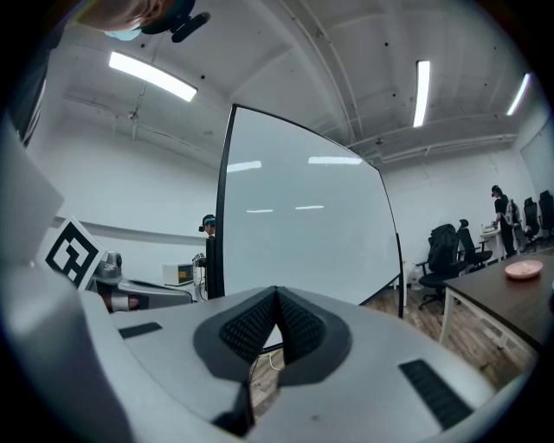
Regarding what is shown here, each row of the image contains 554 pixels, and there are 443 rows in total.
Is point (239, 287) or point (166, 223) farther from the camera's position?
point (166, 223)

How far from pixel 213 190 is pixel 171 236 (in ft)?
4.28

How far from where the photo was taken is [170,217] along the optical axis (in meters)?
1.91

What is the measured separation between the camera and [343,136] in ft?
8.25

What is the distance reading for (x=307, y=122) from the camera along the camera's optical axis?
2254mm

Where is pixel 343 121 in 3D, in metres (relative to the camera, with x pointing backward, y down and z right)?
(-2.035, -1.990, 1.279)

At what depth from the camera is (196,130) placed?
192.0 cm

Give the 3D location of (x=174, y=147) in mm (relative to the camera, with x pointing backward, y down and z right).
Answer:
(-1921, -1451, -2006)

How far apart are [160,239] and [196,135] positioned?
80.53 inches

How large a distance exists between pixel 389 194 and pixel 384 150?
41.79 inches

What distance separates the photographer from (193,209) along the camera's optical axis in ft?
7.47

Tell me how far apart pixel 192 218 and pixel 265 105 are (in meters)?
2.48

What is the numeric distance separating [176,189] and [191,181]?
37.6cm

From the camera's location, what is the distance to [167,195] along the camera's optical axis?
191.0 centimetres

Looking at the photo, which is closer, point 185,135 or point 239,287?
point 239,287

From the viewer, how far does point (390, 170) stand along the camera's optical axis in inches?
98.71

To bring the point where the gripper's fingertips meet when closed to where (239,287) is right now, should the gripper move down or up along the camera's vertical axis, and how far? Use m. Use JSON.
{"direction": "down", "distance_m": 0.114}

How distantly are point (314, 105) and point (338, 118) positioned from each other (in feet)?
1.64

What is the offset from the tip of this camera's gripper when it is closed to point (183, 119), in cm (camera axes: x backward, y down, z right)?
(-153.9, -186.9, -165.9)

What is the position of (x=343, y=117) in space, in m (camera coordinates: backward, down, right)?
(-1.939, -2.012, 1.241)

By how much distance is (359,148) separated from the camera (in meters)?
2.53

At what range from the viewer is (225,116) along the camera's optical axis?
5.926ft

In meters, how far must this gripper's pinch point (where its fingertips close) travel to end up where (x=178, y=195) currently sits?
2.77
